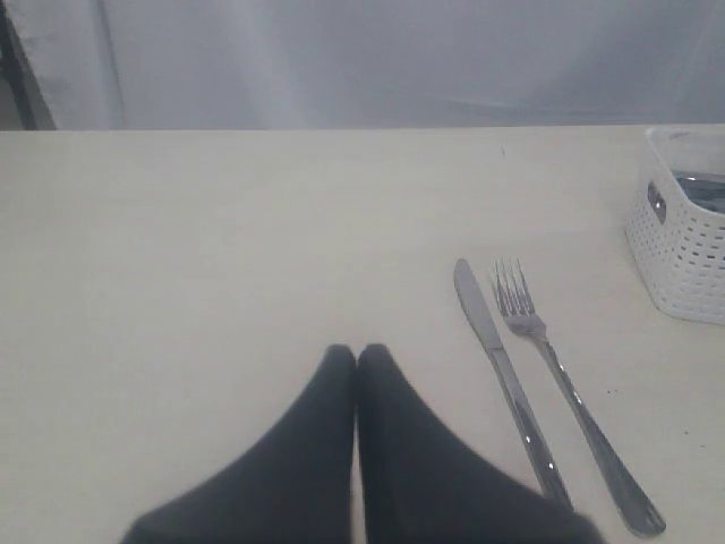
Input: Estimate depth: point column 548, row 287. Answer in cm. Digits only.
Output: 42.8
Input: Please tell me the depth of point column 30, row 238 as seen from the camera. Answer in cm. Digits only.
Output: 47.6
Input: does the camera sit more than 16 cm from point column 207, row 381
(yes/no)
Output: yes
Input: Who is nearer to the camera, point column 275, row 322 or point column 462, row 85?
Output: point column 275, row 322
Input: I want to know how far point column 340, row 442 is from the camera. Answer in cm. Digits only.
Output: 7.9
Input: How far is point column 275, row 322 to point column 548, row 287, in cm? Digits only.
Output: 20.8
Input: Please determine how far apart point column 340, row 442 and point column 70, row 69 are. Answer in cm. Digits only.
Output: 83.2
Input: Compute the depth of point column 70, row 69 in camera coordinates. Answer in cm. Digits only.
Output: 76.4
